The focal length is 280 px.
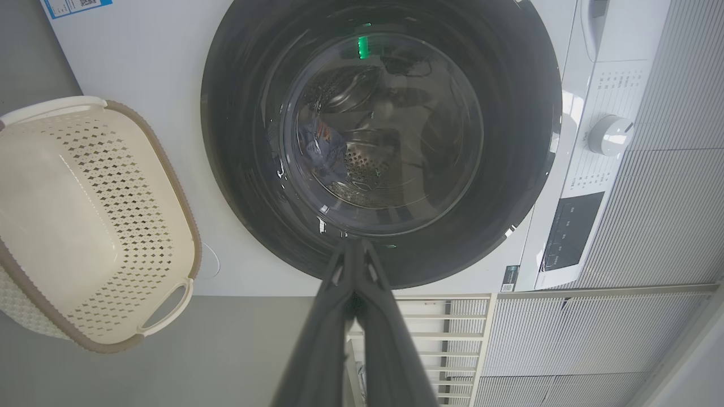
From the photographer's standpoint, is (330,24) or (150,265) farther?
(150,265)

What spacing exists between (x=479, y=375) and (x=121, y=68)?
2.593m

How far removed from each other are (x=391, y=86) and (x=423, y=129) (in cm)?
7.9

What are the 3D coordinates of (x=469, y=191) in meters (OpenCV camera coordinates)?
(0.160, -0.040, 0.414)

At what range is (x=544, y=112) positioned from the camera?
0.326 m

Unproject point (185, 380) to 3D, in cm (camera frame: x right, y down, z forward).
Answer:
(-39.9, 36.5, 59.8)

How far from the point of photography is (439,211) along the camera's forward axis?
1.464 ft

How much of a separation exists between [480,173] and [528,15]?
19.1 cm

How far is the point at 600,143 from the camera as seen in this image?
0.369 m

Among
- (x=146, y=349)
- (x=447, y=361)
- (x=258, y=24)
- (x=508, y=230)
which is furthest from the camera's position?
(x=447, y=361)

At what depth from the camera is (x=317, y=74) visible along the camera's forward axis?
378mm

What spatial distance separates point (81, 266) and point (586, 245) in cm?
82.7

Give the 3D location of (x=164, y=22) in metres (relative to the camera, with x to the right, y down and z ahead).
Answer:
(-0.256, -0.252, 0.336)

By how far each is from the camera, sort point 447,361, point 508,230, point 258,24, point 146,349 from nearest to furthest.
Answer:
point 258,24 < point 508,230 < point 146,349 < point 447,361

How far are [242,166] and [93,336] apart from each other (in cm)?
28.7

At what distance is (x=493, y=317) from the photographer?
72.68 inches

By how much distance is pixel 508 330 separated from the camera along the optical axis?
1.875 meters

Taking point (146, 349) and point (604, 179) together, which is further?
point (146, 349)

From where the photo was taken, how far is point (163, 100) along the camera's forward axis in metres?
0.386

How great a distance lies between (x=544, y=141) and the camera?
0.342m

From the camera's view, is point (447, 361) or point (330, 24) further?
point (447, 361)

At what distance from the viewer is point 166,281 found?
17.25 inches

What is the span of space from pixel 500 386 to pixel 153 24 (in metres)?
2.808
